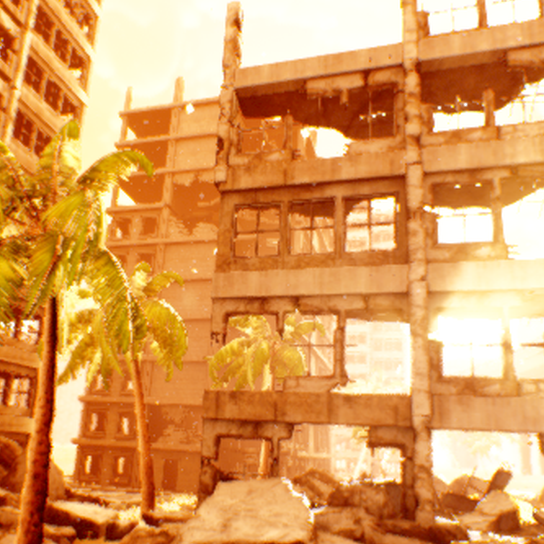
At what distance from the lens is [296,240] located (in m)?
43.8

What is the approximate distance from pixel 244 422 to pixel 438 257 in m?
5.93

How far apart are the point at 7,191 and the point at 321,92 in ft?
30.0

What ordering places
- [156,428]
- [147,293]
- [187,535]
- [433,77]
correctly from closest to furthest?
[187,535] → [433,77] → [147,293] → [156,428]

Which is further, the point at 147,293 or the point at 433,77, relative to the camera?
the point at 147,293

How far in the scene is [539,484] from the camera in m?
71.5

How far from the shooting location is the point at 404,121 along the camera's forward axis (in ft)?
44.9

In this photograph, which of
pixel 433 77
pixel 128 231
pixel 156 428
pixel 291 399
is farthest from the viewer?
pixel 128 231

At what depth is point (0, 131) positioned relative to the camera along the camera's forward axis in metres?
23.3

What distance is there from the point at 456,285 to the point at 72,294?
27.6 feet

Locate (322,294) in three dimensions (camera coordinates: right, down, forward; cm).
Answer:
(118, 58, 1258)

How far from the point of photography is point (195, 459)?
34933 mm

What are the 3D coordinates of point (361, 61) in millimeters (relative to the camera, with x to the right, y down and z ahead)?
(2345, -5567, 14497)

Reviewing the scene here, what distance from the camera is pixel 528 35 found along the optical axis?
13560mm

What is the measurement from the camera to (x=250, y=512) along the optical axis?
9284 millimetres

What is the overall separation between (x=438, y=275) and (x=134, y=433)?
99.6 feet

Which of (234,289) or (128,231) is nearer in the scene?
(234,289)

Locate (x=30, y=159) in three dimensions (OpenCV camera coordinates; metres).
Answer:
(-11.64, -5.33, 24.92)

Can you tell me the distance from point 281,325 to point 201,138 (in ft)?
112

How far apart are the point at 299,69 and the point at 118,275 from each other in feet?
28.6

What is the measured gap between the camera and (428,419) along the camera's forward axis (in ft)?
36.2

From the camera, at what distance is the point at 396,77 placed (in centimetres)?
1419

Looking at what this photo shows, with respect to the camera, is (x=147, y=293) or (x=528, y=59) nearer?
(x=528, y=59)
